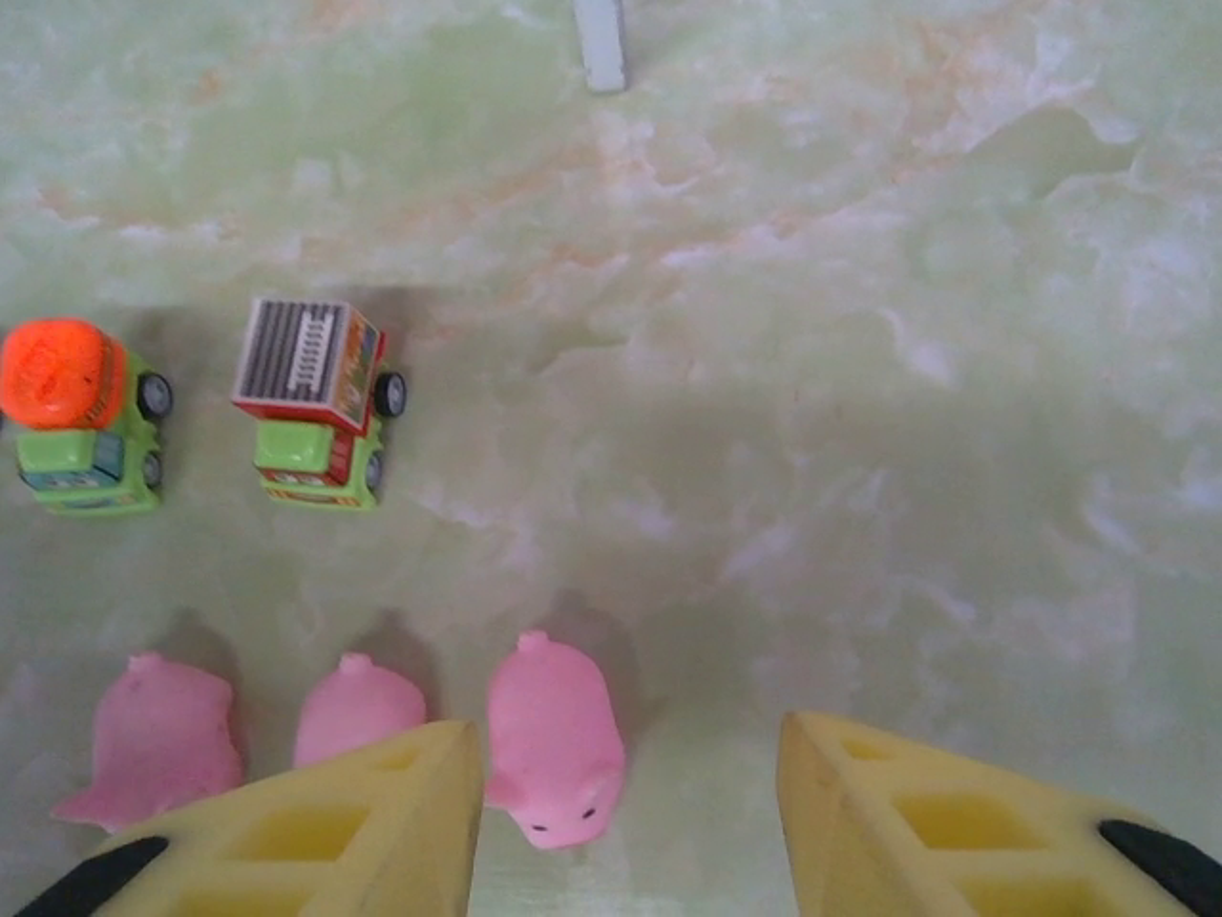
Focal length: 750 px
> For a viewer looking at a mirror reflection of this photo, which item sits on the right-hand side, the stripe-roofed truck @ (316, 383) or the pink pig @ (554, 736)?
the stripe-roofed truck
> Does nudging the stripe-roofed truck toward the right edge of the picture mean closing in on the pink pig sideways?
yes
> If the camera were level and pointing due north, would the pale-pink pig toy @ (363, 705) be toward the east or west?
west
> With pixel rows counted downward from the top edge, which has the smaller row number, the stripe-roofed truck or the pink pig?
the stripe-roofed truck
